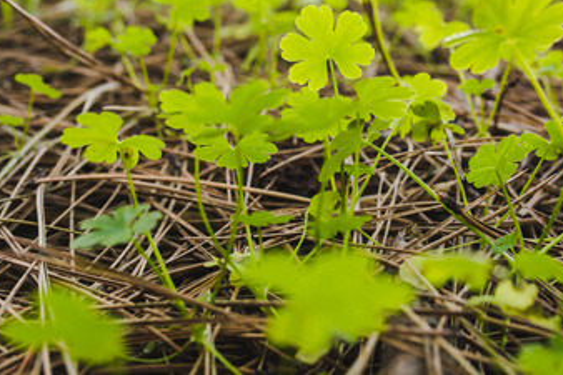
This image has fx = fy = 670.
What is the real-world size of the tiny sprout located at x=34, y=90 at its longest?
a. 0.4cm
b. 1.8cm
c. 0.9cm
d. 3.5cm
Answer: d
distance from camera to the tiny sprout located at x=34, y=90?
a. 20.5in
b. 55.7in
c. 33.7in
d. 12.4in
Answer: d
